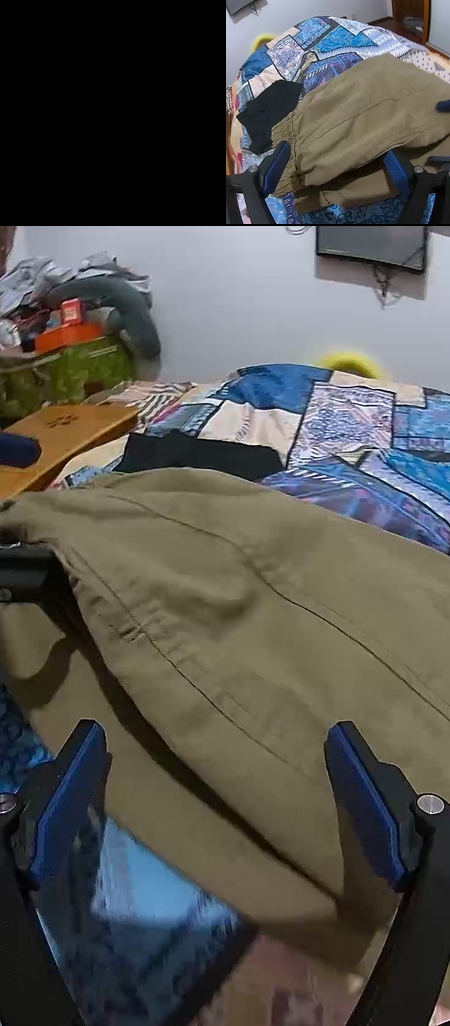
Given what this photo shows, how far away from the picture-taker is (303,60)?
1.544 ft

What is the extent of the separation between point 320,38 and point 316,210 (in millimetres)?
691

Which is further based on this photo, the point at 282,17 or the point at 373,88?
the point at 282,17

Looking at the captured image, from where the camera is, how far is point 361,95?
16.3 cm

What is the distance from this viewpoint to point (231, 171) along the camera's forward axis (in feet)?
1.114

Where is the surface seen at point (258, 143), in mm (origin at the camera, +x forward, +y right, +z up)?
(324, -230, -92)

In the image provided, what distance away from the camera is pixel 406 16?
1.526 m

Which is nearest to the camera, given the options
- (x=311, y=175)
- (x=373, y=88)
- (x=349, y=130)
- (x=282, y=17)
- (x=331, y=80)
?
(x=311, y=175)

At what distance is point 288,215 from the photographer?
0.154 metres

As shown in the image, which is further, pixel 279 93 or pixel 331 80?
pixel 279 93

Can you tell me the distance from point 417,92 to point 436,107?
36 millimetres

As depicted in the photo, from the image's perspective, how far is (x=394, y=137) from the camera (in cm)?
11.0

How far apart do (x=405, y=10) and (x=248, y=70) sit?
2329 mm

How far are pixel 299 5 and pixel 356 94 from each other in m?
1.550

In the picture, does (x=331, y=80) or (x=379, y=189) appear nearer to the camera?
(x=379, y=189)

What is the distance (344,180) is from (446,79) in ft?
1.300

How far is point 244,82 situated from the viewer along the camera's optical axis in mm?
534

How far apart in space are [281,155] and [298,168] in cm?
3.8

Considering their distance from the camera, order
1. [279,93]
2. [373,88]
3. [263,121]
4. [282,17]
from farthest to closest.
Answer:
[282,17]
[279,93]
[263,121]
[373,88]

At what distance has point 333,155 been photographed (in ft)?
0.387

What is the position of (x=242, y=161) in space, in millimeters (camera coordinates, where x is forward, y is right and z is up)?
(298, -287, -152)

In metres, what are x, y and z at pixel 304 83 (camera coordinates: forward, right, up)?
(0.336, -0.090, 0.077)

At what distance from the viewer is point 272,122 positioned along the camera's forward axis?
1.232ft
